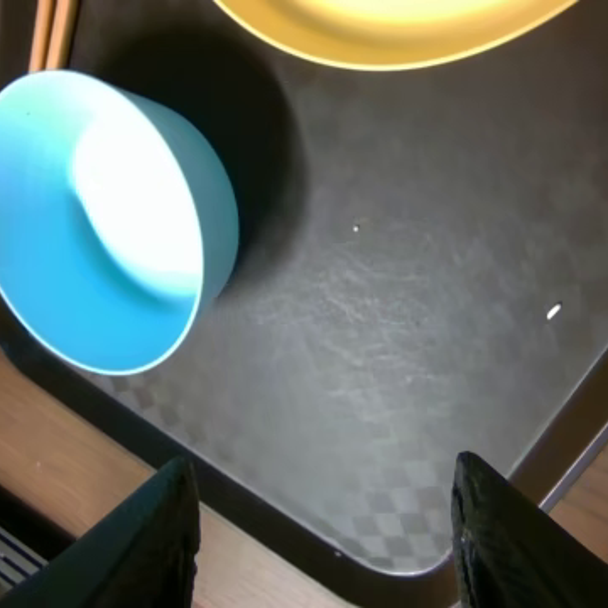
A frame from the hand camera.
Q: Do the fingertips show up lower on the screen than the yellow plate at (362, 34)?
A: Yes.
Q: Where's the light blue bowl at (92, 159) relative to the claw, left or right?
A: left
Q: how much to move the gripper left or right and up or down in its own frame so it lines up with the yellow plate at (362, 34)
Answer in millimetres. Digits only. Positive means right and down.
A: (16, -77)
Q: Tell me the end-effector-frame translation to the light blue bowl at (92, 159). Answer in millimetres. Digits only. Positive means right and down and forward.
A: (-105, -26, 187)
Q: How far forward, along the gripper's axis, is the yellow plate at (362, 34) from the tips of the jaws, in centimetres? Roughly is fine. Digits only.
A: 14
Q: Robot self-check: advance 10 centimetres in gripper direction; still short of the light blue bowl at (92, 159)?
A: Yes.
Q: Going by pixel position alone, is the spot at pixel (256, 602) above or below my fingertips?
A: Below.
